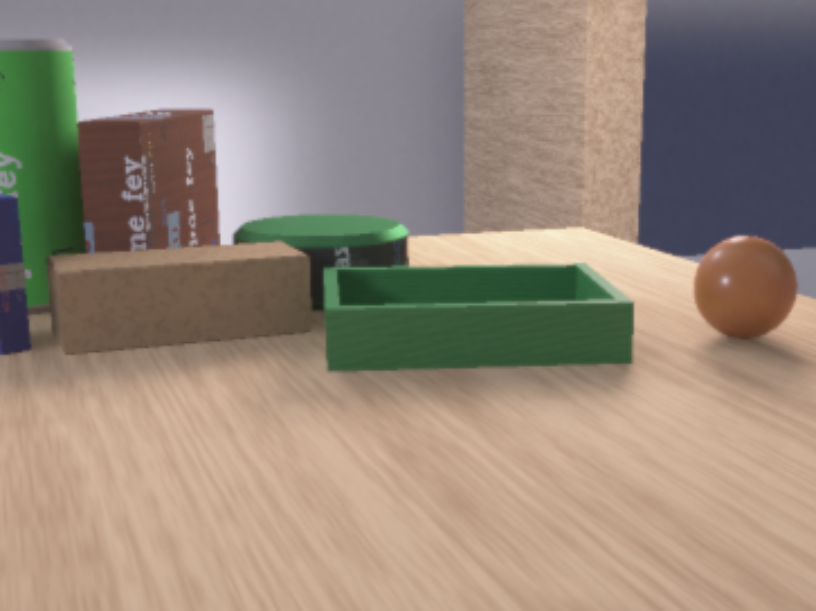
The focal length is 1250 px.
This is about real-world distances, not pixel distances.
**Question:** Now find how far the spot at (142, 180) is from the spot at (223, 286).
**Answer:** 77 mm

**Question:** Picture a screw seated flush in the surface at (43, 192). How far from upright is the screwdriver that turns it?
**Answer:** 90°

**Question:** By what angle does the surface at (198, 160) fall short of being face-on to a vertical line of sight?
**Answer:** 90°

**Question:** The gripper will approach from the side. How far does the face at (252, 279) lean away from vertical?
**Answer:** 0°

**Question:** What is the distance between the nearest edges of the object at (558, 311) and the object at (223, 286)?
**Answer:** 6 mm

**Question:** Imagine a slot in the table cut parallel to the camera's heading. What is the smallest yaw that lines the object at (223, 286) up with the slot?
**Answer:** 69°

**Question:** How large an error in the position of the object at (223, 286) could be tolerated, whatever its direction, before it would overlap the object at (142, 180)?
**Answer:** 22 mm

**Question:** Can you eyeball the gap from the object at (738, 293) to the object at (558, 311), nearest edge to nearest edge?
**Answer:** 36 mm

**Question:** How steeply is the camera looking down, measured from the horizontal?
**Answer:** 12°

